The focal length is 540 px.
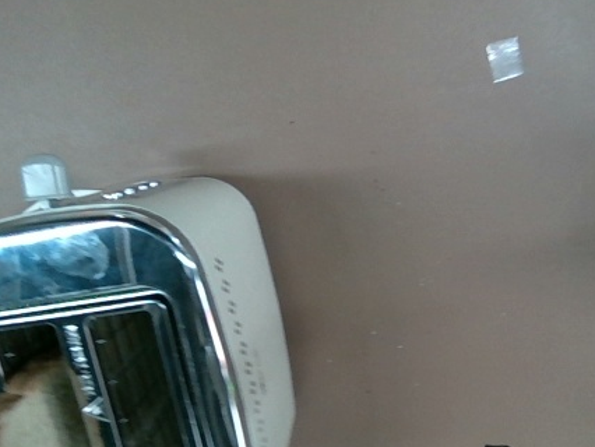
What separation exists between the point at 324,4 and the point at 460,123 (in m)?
0.14

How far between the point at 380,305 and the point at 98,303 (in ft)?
0.82

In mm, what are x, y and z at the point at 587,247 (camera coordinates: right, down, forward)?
(248, 20, 437)

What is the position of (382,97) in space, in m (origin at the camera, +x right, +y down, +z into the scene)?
(0.068, -0.100, 0.432)

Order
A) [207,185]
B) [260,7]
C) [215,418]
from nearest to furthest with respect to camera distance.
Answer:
[215,418]
[207,185]
[260,7]

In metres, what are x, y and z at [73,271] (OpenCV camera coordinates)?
(-0.112, 0.025, 0.285)

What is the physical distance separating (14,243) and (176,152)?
187 mm

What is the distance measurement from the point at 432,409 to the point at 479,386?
0.159 ft

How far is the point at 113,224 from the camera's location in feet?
0.92

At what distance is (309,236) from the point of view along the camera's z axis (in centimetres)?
45.8

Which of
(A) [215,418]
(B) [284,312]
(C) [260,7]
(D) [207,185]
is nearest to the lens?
(A) [215,418]

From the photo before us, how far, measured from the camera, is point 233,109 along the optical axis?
1.460 ft

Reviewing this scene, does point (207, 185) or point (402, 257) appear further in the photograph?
point (402, 257)

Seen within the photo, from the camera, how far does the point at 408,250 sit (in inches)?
17.80

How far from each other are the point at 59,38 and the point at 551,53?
383mm

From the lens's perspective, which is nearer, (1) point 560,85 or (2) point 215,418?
(2) point 215,418

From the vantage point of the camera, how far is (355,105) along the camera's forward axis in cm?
43.6

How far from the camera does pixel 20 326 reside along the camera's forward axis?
296 mm

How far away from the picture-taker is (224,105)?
445 mm

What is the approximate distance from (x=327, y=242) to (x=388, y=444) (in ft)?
0.66

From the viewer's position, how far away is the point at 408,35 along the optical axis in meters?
0.42

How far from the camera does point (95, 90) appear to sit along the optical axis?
1.483 feet

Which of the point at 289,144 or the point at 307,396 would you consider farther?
the point at 307,396
